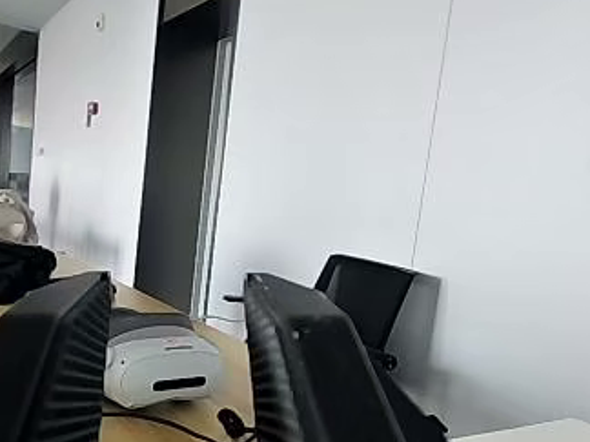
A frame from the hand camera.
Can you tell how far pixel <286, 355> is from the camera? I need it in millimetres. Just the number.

67

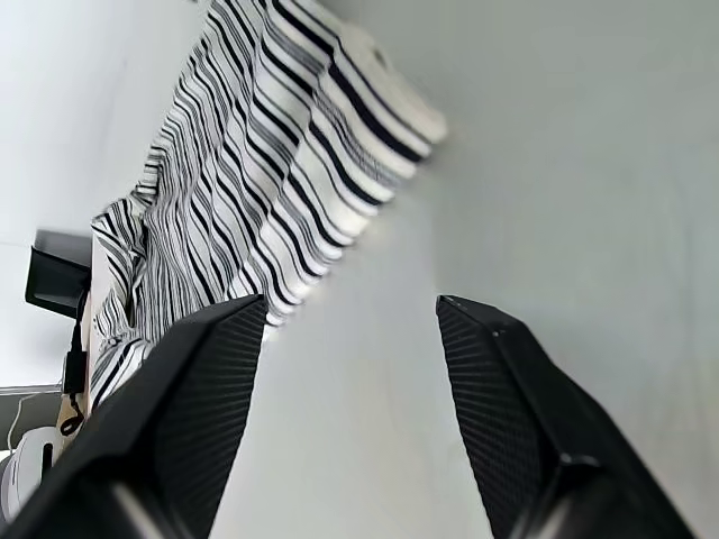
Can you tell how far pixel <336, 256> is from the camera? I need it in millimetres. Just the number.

147

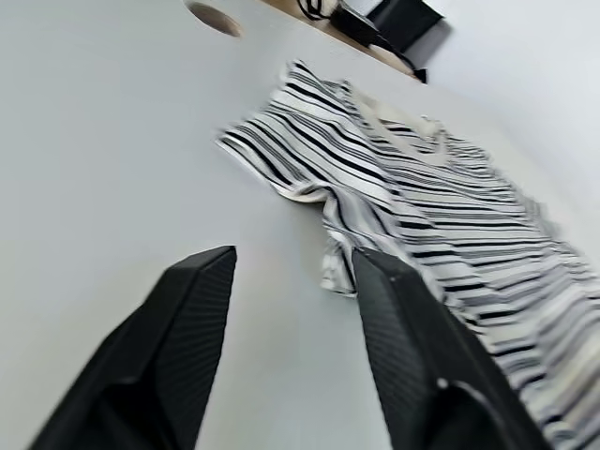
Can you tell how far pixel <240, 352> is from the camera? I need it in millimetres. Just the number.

96

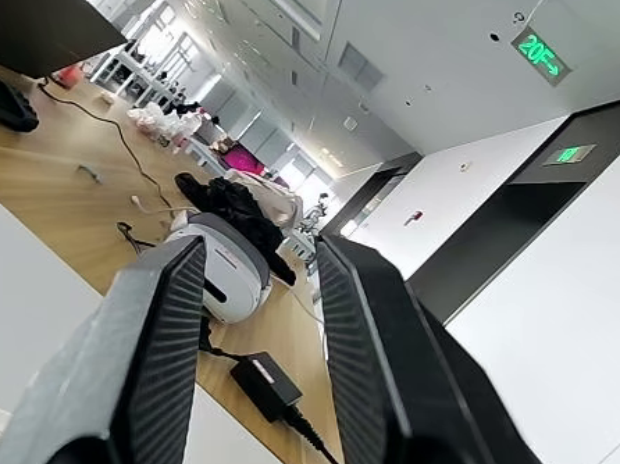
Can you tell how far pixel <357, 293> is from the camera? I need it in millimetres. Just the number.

71

